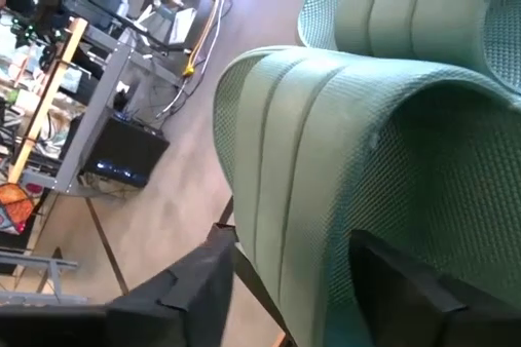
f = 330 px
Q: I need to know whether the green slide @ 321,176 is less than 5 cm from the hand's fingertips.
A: Yes.
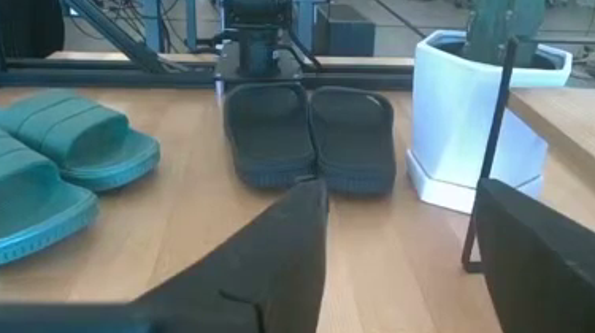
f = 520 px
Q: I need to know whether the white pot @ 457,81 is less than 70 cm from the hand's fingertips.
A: Yes.
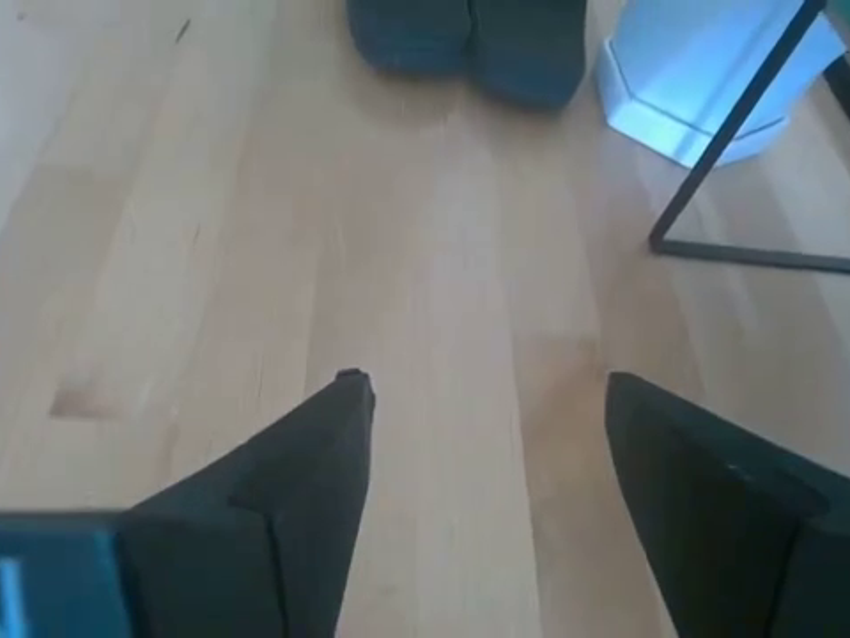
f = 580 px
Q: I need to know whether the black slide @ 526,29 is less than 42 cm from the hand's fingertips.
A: Yes.
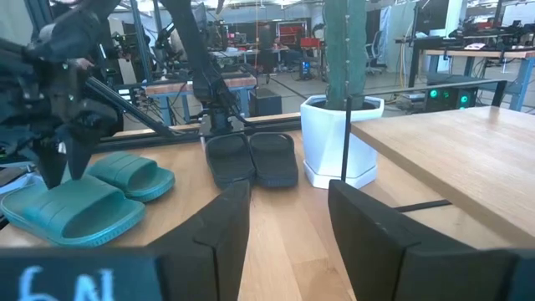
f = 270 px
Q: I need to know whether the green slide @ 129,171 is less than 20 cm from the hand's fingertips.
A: No.
